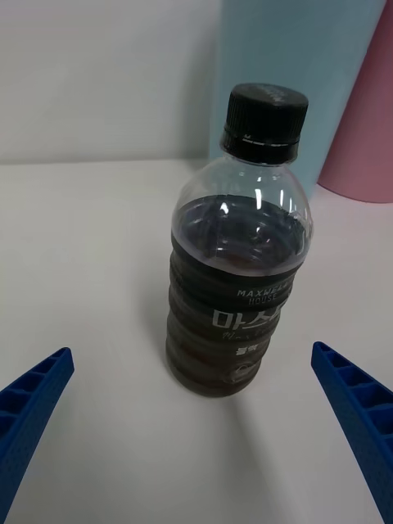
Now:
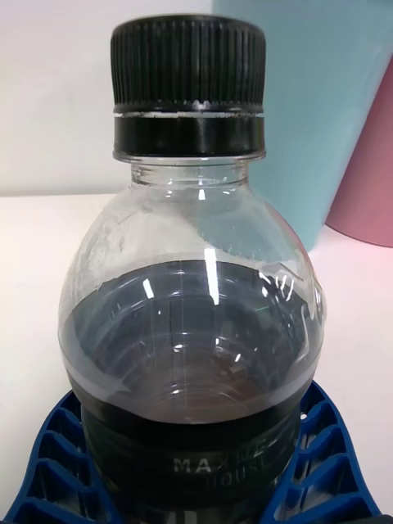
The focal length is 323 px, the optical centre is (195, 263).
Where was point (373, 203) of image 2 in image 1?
[358, 164]
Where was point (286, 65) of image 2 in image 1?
[284, 48]
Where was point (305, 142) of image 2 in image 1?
hidden
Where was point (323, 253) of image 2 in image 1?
[316, 207]
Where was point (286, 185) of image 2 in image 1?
hidden
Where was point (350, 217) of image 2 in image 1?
[339, 177]
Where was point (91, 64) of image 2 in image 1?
[116, 44]
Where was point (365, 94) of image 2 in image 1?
[349, 71]
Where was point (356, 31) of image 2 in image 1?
[340, 20]
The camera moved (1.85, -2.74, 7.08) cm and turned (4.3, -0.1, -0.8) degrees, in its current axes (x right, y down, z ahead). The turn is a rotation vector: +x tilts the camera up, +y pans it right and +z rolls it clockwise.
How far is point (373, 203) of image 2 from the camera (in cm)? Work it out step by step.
Match in image 1: (358, 164)
Lens distortion: small
Corrected for the turn = (358, 164) rotated by (-4.3, 0.1, 0.8) degrees = (357, 192)
Shift in x = 357 - 373 = -16 px
Pixels from centre = 357 - 195 = 162 px
Depth = (focal length * move right - pixels from centre * move ahead) / shift = (323 * 1.85 - 162 * 7.08) / (-16) = (597.55 - 1146.96) / (-16) = -549.41 / (-16) = 34.3 cm
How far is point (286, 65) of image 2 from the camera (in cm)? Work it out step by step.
Match in image 1: (284, 48)
Lens distortion: small
Corrected for the turn = (284, 48) rotated by (-4.3, 0.1, 0.8) degrees = (283, 82)
Shift in y = 82 - 65 = 17 px
Pixels from centre = 82 - 263 = -181 px
Depth = (focal length * move down - pixels from centre * move ahead) / shift = (323 * (-2.74) - (-181) * 7.08) / 17 = (-885.02 - (-1281.48)) / 17 = 396.46 / 17 = 23.3 cm
